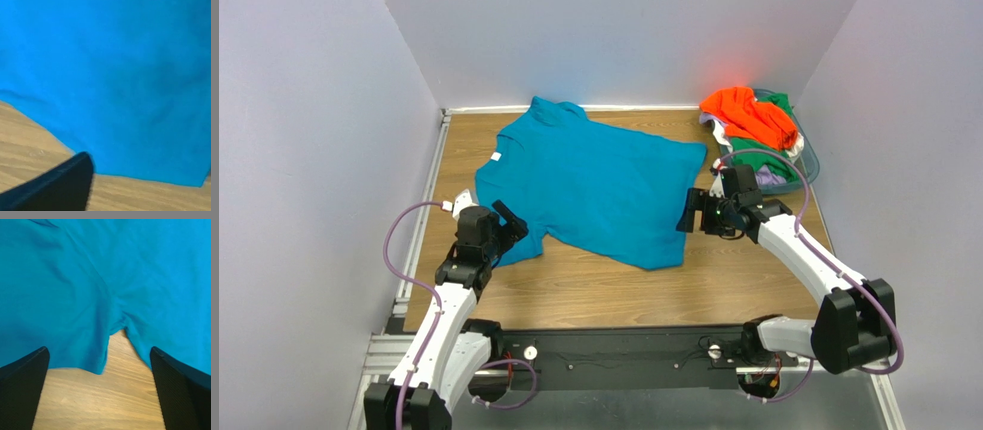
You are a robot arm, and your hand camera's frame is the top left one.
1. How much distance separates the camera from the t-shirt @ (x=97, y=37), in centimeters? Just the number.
26.3
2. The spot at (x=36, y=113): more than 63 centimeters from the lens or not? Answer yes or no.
no
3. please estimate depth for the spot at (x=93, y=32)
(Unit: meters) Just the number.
0.264
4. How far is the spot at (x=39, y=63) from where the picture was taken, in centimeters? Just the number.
30.0
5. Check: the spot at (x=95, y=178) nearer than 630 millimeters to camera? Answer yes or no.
yes
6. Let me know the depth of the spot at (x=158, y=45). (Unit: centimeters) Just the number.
23.7
